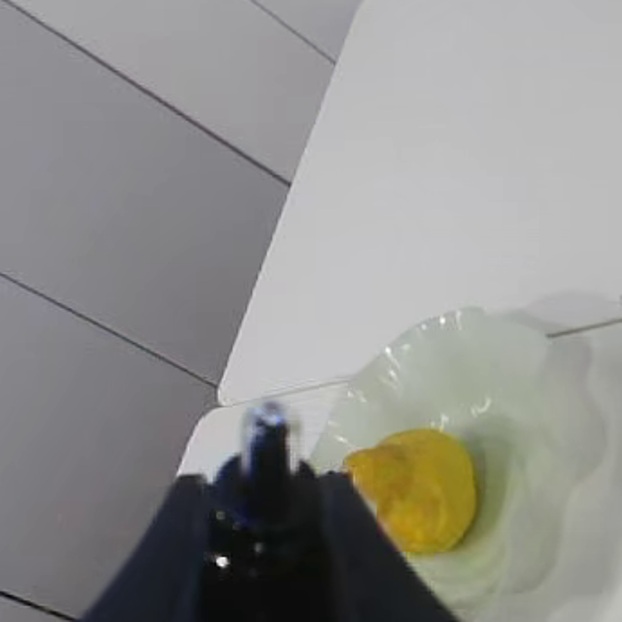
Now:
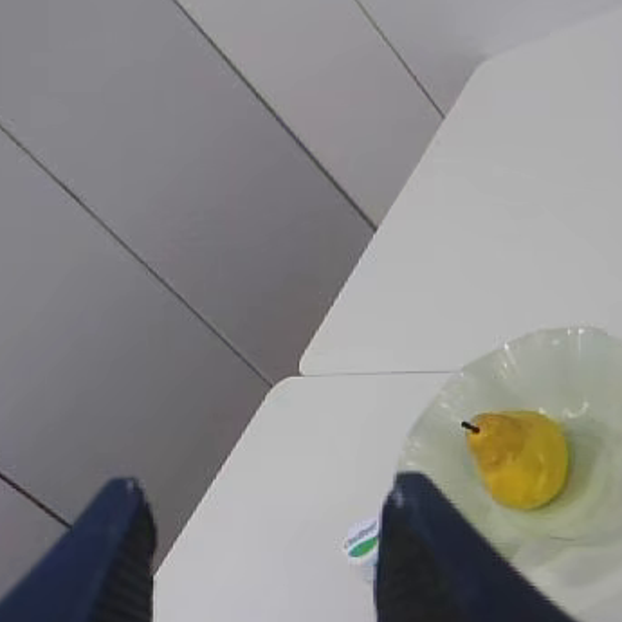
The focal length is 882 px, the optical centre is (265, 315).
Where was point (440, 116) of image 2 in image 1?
[331, 65]
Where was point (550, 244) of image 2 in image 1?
[439, 198]
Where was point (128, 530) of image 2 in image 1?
on the gripper
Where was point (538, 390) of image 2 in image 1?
[434, 392]
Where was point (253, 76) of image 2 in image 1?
[137, 76]
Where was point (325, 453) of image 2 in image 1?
hidden
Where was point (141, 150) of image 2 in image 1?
[31, 188]
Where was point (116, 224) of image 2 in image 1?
[23, 274]
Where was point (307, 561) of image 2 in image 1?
out of view
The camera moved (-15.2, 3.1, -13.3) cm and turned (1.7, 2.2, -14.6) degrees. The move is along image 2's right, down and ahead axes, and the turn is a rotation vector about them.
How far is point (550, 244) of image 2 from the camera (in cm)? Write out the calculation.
Match in image 1: (439, 198)
Lens distortion: small
Without the rotation = (439, 198) rotated by (-1.7, -2.2, 14.6) degrees = (424, 268)
Disparity in x = 424 − 550 = -126 px
Pixels from centre = 424 − 265 = 159 px
Depth = (focal length × move right − pixels from centre × move ahead) ÷ disparity = (882 × (-15.2) − 159 × (-13.3)) ÷ (-126) = (-13406.4 − (-2114.7)) ÷ (-126) = -11291.7 ÷ (-126) = 89.6 cm
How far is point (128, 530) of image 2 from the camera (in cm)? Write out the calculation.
Match in image 1: it moves with the camera, so can't triangulate
Depth by eye ≈ 10.1 cm
